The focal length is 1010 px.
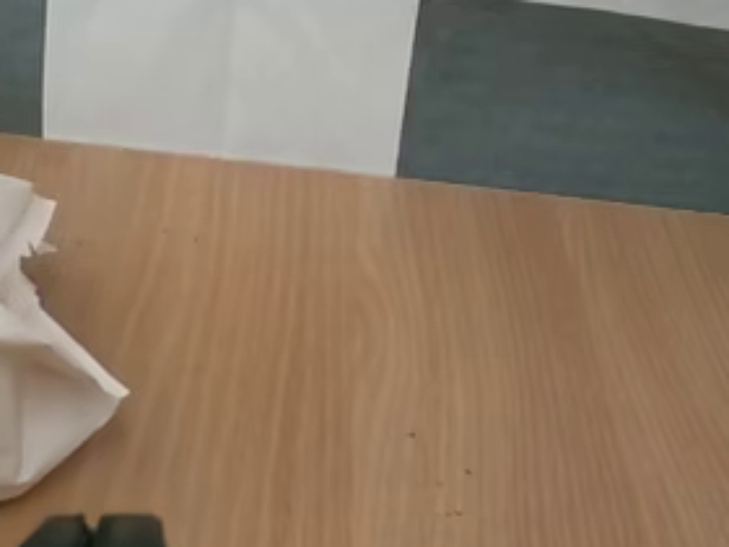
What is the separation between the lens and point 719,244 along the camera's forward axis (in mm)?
426

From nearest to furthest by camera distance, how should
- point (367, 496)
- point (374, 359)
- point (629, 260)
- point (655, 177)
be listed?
point (367, 496)
point (374, 359)
point (629, 260)
point (655, 177)

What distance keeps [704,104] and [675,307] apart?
9.2 centimetres

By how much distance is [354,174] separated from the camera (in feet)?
1.43

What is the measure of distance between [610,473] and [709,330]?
92 millimetres

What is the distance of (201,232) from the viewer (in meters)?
0.38

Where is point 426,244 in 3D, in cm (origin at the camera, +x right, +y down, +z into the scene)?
(2.3, -1.1, 39.8)

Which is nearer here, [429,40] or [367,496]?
[367,496]

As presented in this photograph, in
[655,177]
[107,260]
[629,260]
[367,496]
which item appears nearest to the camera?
[367,496]

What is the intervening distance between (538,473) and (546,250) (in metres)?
0.12

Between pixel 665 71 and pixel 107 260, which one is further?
pixel 665 71

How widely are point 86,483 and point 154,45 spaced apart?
0.21 meters

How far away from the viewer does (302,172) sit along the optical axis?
0.43 metres

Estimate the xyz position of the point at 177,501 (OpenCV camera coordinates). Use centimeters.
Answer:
(-5.2, 6.3, 27.2)

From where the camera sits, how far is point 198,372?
31.8 cm

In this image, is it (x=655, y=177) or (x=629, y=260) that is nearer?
(x=629, y=260)

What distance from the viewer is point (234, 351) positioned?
0.33 m

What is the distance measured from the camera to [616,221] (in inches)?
17.02

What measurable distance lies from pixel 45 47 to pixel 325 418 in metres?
0.21

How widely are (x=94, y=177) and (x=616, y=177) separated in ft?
0.72

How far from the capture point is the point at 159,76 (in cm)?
42.2

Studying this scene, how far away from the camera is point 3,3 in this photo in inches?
16.03

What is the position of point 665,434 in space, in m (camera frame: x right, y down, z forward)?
(0.091, 0.050, 0.325)
